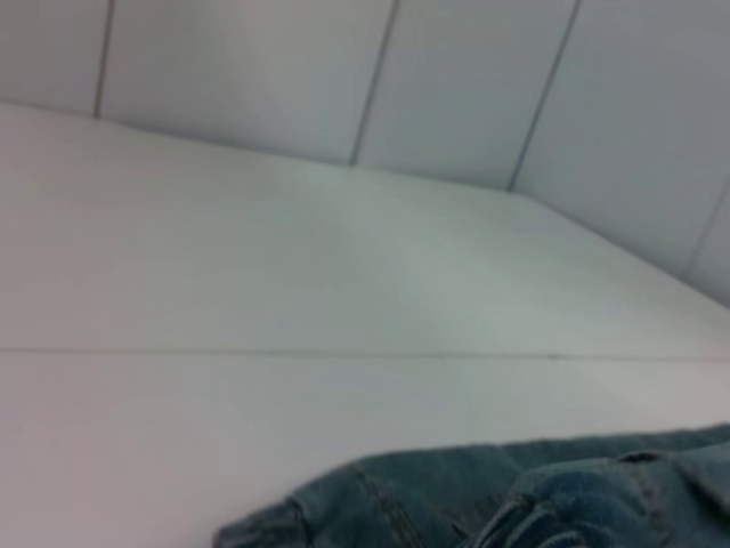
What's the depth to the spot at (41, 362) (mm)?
407 mm

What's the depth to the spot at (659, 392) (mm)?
643 mm

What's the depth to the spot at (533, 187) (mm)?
1333 mm

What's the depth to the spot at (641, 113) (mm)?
1150 mm

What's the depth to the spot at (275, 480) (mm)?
375 mm

